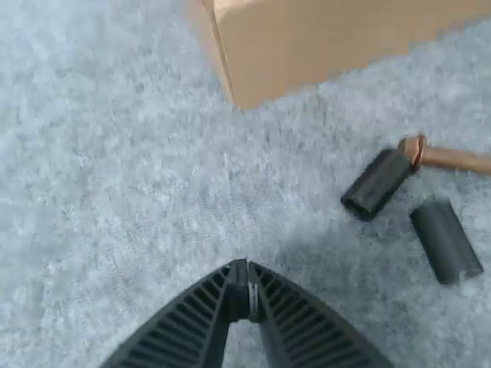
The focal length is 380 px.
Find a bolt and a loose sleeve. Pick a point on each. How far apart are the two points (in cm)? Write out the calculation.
Bolt: pixel (464, 160), depth ≈ 18.2 cm
Loose sleeve: pixel (444, 241), depth ≈ 16.0 cm
Offset across the image ≈ 4.1 cm
Depth offset = 18.2 - 16.0 = 2.2 cm
Straight-line distance = √(offset across the image² + depth offset²) = √(4.1² + 2.2²) = 4.7 cm
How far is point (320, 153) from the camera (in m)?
0.201
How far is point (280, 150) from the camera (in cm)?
20.3
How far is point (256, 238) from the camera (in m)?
0.183
